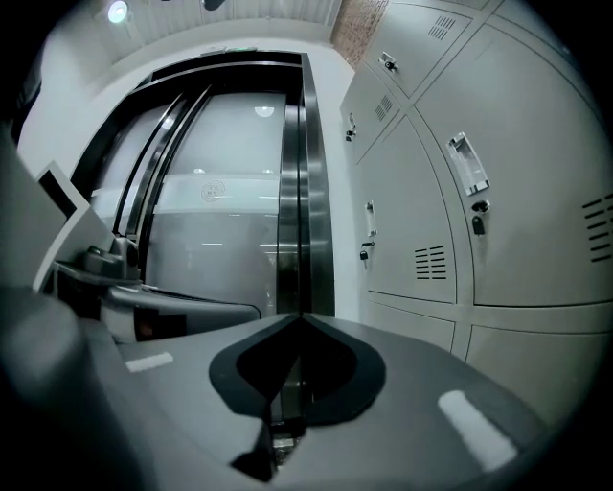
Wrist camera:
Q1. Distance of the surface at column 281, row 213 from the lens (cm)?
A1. About 67.1 cm

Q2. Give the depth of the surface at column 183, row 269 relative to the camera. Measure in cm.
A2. About 54.5 cm

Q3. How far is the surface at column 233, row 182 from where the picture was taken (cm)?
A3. About 67.1 cm

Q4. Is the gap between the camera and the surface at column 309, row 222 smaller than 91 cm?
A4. Yes

